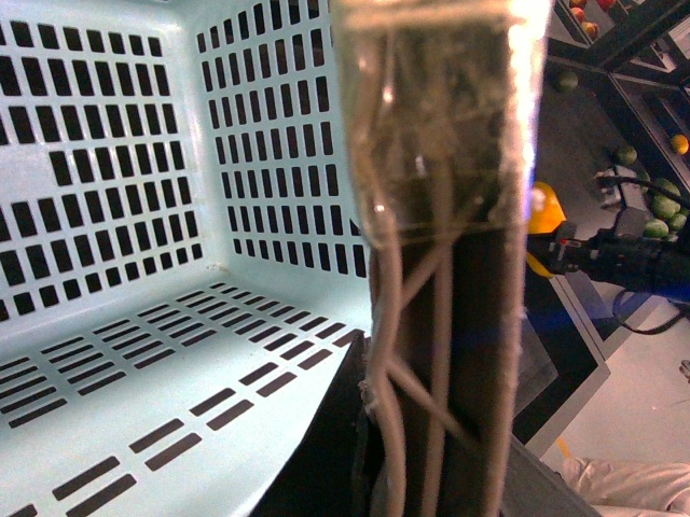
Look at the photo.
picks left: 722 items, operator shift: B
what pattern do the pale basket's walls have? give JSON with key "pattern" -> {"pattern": "rows of rectangular slots"}
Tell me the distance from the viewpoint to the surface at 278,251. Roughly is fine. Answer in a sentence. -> The surface at 278,251 lies at roughly 314 mm from the camera.
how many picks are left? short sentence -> There are 722 items left to pick.
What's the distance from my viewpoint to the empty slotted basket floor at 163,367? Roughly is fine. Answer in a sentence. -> The distance between the camera and the empty slotted basket floor at 163,367 comes out to 243 mm.
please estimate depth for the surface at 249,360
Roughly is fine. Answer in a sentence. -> The surface at 249,360 has a depth from the camera of 245 mm.
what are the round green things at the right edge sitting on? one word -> Shelf
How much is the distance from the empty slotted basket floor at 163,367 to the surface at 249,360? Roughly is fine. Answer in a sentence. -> The real-world distance between the empty slotted basket floor at 163,367 and the surface at 249,360 is approximately 49 mm.
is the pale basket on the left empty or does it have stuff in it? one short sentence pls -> The basket looks empty.
